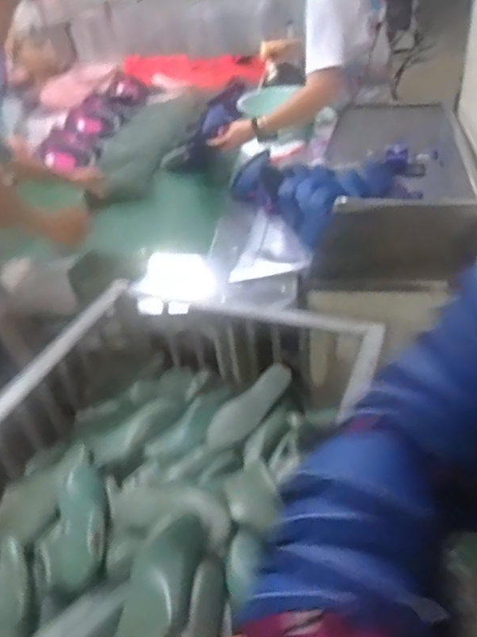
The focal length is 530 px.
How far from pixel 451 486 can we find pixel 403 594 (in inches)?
5.14

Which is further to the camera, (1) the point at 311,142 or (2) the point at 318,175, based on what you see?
(1) the point at 311,142

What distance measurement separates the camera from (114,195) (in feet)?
6.081

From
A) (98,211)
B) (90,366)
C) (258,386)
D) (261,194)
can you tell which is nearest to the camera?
(258,386)

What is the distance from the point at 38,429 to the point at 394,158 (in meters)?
1.379

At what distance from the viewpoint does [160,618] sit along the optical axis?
0.674 m

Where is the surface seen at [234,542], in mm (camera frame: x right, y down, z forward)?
(-7, 346, 804)

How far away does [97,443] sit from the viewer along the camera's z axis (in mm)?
1092

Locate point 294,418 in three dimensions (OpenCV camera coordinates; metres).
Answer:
(0.098, 0.174, 0.909)

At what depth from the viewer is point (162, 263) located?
1.577 m

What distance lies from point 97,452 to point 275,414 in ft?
1.190

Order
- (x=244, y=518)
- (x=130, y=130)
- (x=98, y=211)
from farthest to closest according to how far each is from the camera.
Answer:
(x=130, y=130) → (x=98, y=211) → (x=244, y=518)

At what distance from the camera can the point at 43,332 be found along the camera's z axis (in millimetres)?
1266

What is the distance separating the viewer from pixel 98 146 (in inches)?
93.75

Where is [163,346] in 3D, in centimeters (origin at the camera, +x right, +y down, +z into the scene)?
(-17.2, 6.7, 126.6)

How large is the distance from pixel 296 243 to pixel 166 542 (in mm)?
887

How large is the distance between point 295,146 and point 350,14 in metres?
0.463

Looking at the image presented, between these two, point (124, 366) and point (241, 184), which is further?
point (241, 184)

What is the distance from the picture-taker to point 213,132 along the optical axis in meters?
1.683

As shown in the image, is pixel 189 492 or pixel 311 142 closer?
pixel 189 492

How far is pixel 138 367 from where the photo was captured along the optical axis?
48.78 inches

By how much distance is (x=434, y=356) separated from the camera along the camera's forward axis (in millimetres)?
433

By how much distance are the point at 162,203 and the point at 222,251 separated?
14.95 inches
